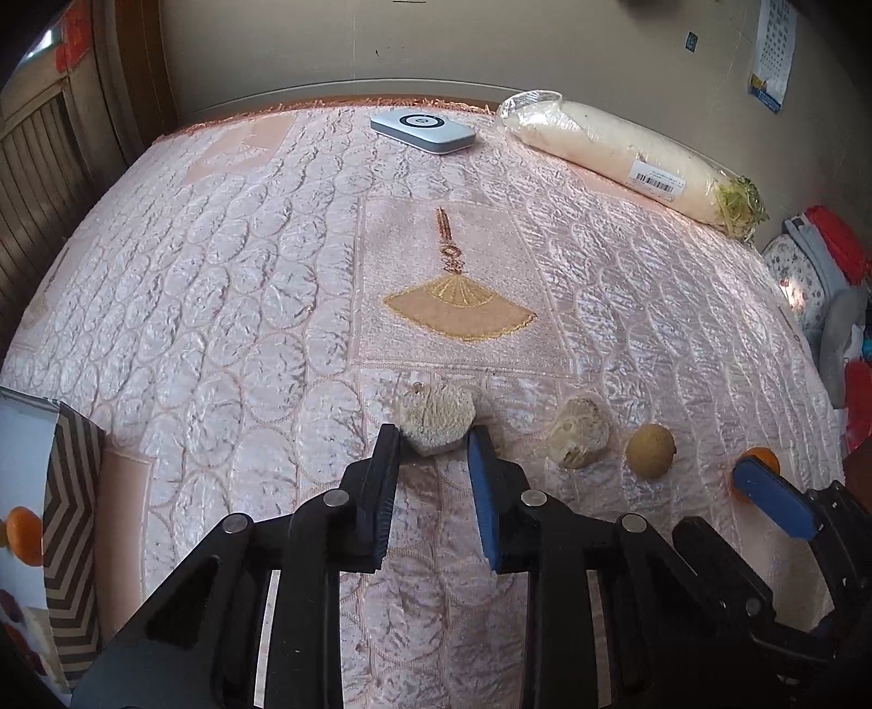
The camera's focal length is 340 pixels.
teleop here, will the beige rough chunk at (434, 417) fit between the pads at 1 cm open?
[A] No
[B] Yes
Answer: A
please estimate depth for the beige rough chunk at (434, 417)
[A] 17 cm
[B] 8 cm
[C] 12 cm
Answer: C
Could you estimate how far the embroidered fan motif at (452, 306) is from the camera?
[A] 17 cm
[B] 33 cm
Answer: A
